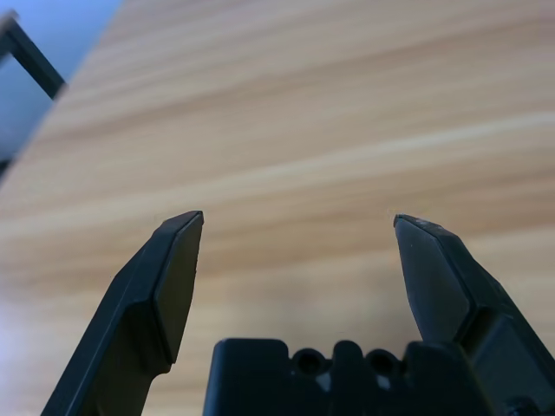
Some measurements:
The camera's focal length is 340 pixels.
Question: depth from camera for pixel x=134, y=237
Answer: About 26.6 centimeters.

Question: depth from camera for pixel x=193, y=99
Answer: About 36.8 centimeters.

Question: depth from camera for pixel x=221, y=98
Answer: About 35.3 centimeters.

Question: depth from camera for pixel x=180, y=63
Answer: About 43.3 centimeters.

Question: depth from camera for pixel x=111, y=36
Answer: About 58.8 centimeters.

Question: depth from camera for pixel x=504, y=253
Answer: About 18.0 centimeters.

